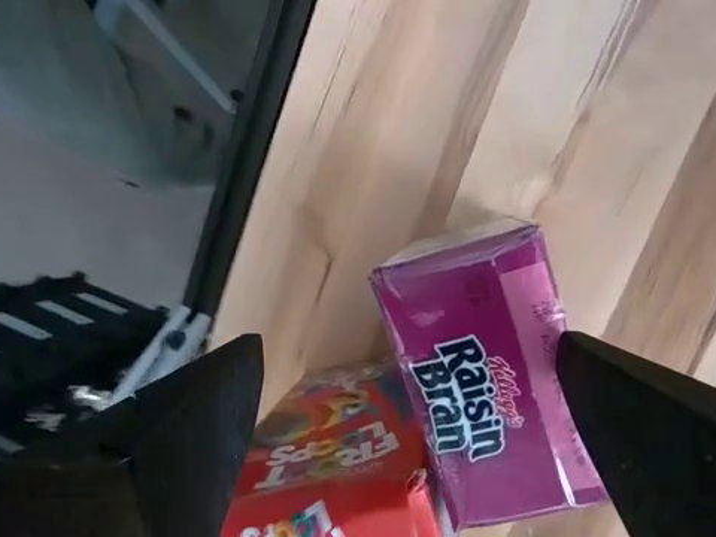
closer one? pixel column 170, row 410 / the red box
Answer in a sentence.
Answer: That's pixel column 170, row 410.
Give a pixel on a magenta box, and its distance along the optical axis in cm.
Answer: column 490, row 372, 11.3 centimetres
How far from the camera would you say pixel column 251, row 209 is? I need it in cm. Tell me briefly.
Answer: Maybe 25.5 centimetres.
